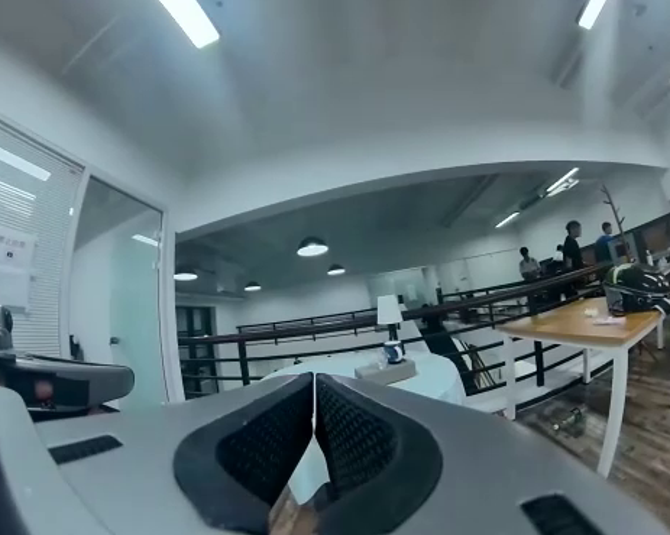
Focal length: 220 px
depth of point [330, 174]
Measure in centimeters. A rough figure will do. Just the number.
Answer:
192
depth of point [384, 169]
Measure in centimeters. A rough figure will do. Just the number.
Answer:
185
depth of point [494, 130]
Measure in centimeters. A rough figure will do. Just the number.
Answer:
179
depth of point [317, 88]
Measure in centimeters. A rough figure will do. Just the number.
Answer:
210
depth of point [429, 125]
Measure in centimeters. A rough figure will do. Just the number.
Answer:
190
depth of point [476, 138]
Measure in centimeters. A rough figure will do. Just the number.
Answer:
180
